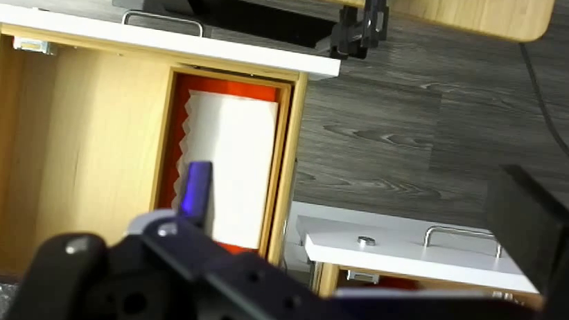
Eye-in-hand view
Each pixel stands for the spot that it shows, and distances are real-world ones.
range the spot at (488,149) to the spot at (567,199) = 0.9 feet
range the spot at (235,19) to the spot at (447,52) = 2.0 feet
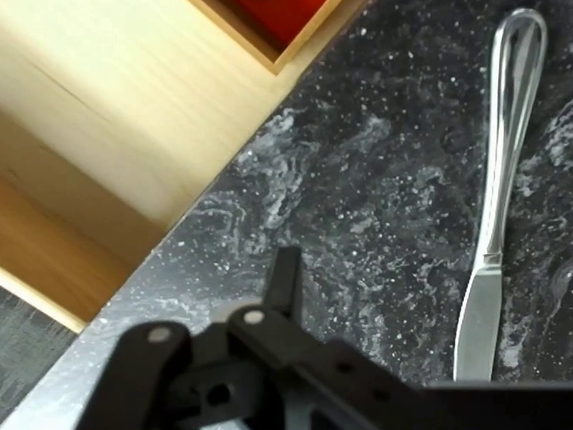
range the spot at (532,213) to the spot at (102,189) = 1.0 feet
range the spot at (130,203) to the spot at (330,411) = 1.2 feet
